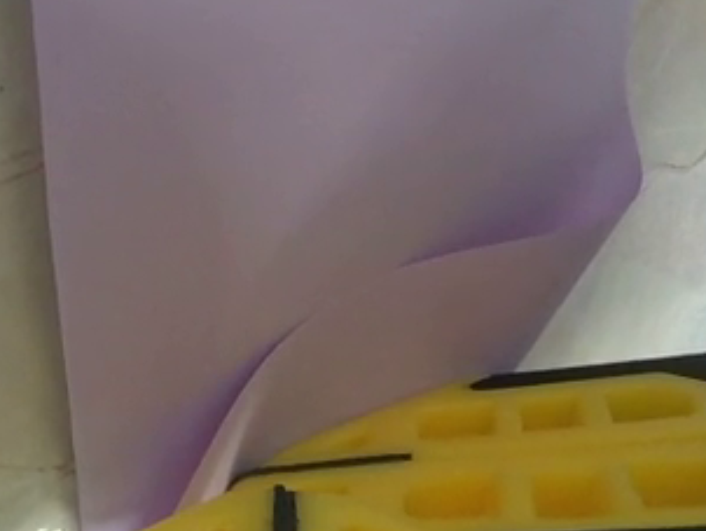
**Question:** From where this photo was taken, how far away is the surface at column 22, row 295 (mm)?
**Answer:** 81

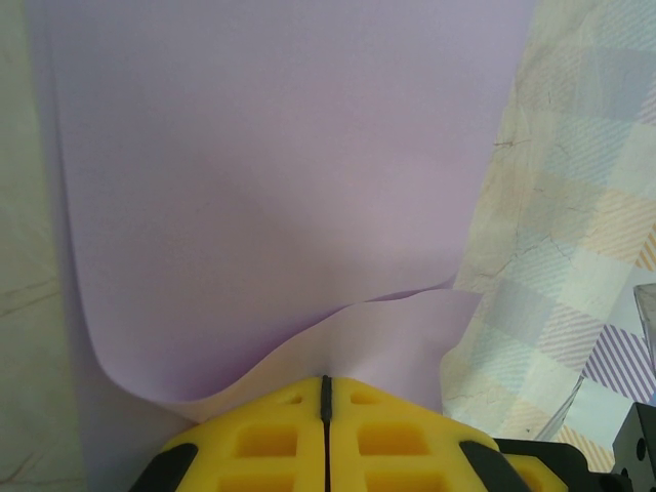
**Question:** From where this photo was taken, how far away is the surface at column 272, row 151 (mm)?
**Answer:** 61

